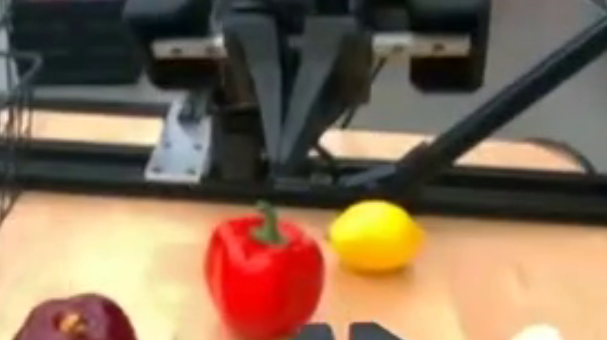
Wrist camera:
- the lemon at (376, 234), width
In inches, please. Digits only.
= 3
